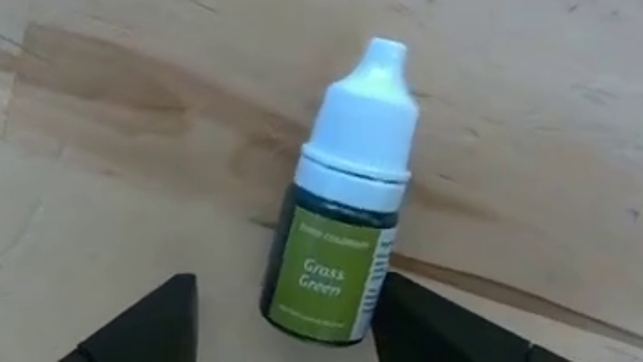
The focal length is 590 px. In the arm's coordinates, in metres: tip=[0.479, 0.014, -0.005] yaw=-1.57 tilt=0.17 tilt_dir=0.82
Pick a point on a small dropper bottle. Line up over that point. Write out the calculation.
Small dropper bottle: at (335, 235)
Going straight down, the gripper lands at: (300, 303)
Gap right in the picture ≈ 0.005 m
Gap up in the picture ≈ 0.018 m
Picture right, in the arm's axes = (cos(yaw), sin(yaw)) = (cos(-1.57), sin(-1.57)) = (0.001, -1.000)
Picture up, in the arm's axes = (-sin(yaw), cos(yaw)) = (1.000, 0.001)
Move = gap right * picture right + gap up * picture up = 0.005 * (0.001, -1.000) + 0.018 * (1.000, 0.001) = (0.018, -0.005) m
Target = tip + move = (0.479, 0.014) + (0.018, -0.005) = (0.497, 0.009) m
Length of the move = sqrt(0.018^2 + (-0.005)^2) = 0.019 m
Lined up before moving (within 0.02 m)? 0.019 < 0.02, so yes
